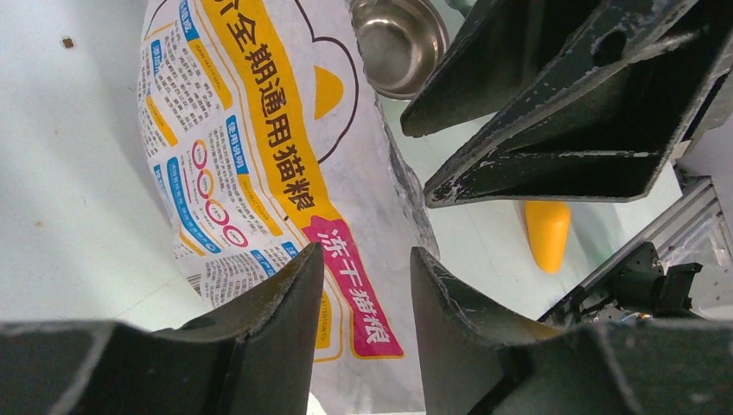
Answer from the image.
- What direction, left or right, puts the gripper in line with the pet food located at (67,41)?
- I'd say left.
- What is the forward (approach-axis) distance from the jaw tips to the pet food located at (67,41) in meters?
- The pet food located at (67,41): 0.260m.
